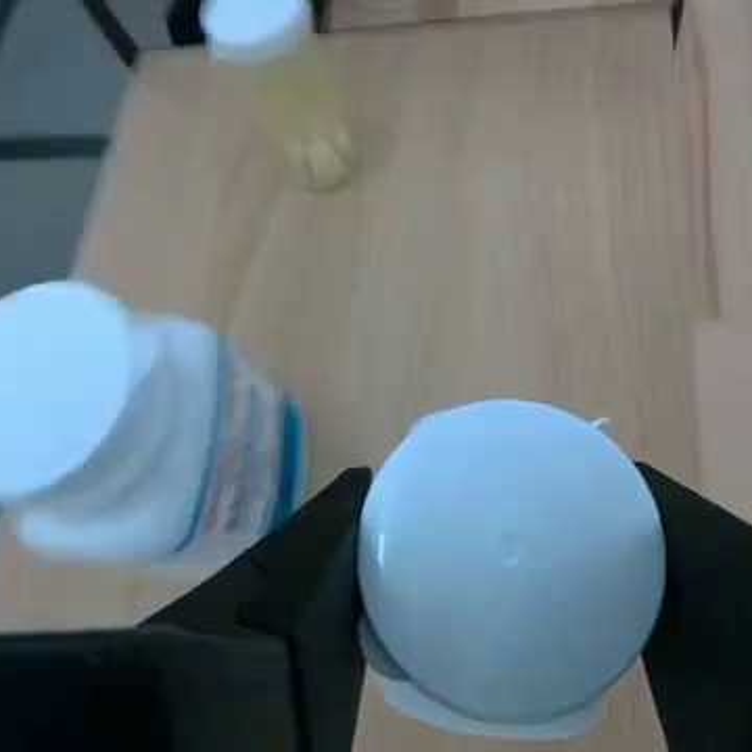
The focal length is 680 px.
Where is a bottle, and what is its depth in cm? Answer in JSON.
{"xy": [109, 429], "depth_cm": 10.7}
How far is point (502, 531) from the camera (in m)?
0.082
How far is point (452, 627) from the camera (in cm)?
8.1
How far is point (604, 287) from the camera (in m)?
0.190
